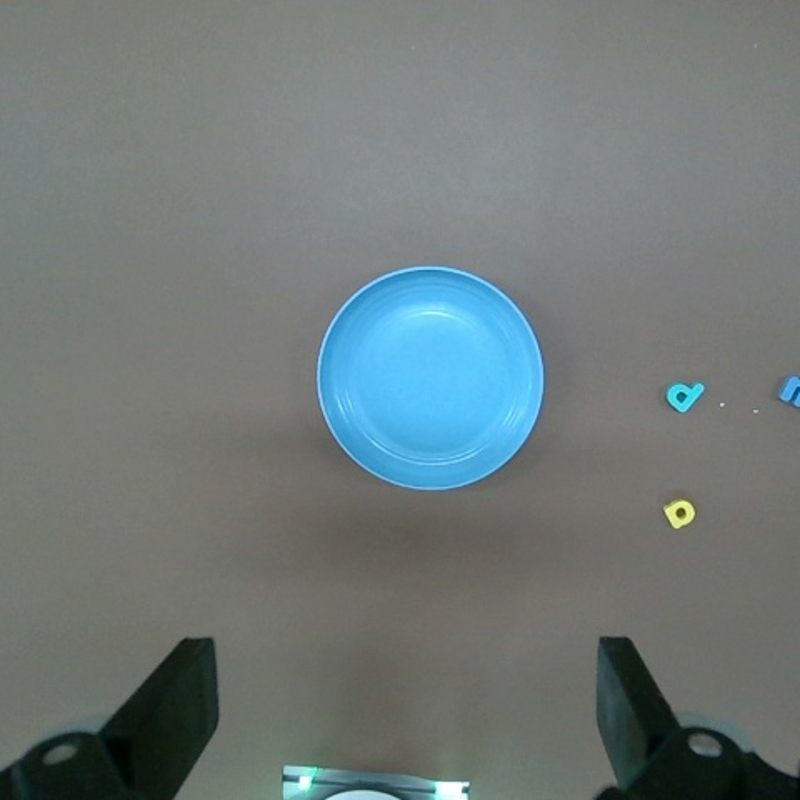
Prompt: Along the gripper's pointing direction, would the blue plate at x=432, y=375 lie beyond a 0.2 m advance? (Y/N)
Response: Y

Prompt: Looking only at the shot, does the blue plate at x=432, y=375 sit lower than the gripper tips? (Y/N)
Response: N

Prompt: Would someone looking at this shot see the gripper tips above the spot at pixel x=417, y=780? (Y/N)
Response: Y

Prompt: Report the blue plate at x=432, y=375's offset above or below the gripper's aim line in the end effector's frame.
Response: up by 0.054 m

